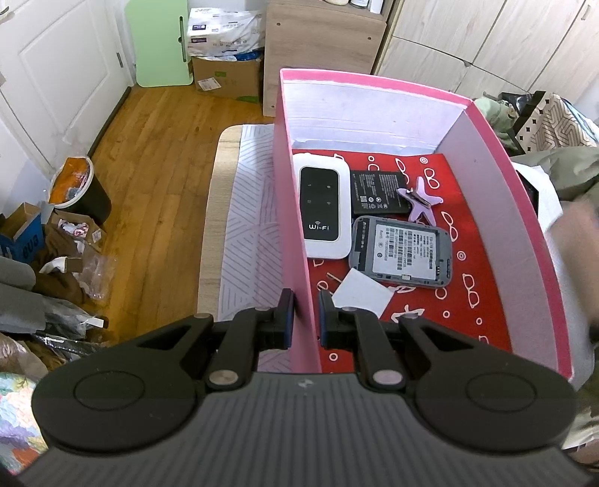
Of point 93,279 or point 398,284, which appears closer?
point 398,284

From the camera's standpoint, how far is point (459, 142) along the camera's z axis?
0.875 feet

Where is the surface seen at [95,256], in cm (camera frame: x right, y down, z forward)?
(-78.9, 8.3, 83.9)

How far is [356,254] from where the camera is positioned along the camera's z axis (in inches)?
9.43

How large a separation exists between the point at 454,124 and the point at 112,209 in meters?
1.20

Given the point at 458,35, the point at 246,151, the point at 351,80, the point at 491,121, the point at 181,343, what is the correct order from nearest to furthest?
the point at 181,343 < the point at 351,80 < the point at 246,151 < the point at 458,35 < the point at 491,121

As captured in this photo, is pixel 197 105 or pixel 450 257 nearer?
pixel 450 257

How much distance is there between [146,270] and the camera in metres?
0.89

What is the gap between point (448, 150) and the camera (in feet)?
0.94

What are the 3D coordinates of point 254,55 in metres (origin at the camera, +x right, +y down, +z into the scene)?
(-0.227, -0.830, 1.090)

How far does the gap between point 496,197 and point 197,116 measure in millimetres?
1337

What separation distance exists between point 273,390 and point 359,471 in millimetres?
28

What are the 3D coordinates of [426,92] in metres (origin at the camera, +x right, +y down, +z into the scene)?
(0.120, -0.139, 0.230)

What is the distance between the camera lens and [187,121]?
119.8 centimetres

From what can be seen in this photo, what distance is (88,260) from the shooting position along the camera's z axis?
2.619 feet

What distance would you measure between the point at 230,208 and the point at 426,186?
8.01 inches

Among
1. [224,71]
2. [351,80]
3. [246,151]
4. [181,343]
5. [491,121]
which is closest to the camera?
[181,343]

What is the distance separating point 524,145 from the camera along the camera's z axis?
2.369 feet

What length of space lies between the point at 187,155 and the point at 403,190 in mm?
1087

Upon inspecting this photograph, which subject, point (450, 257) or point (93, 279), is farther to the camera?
point (93, 279)

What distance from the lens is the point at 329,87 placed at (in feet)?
0.73

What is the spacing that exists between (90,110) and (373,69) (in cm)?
133.8

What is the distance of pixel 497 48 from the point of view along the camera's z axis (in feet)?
2.43
